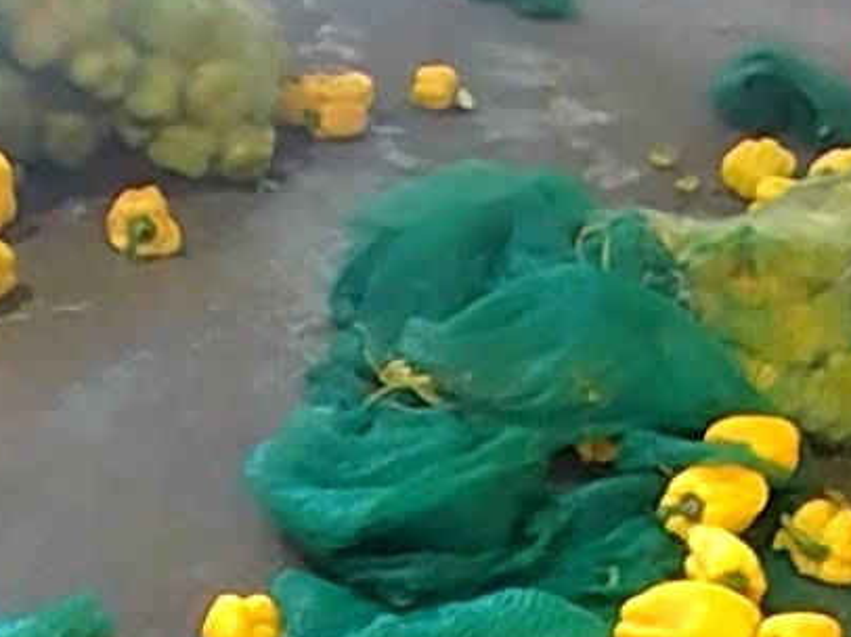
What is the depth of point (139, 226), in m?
1.701
